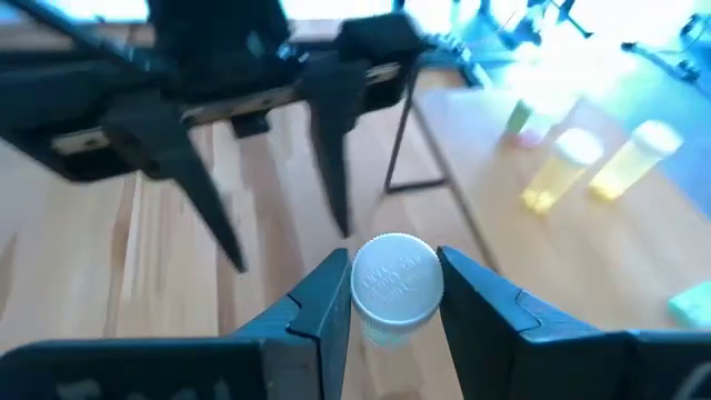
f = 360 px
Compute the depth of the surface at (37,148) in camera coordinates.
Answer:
143 mm
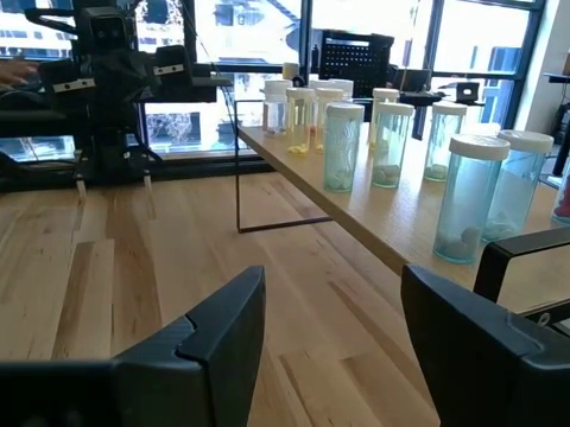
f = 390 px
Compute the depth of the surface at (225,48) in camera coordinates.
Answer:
3332 mm
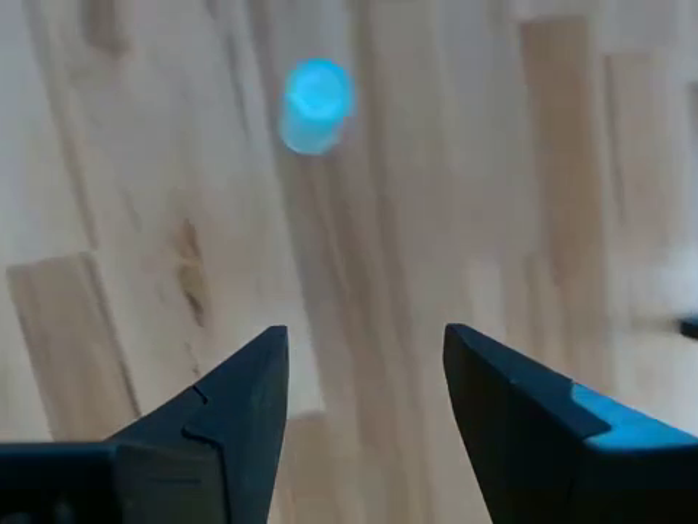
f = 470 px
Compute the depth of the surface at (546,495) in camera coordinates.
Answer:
68 mm
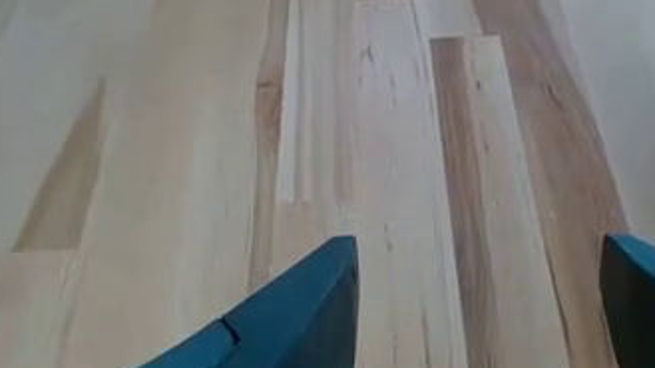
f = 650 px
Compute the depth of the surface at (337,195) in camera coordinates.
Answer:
337 mm
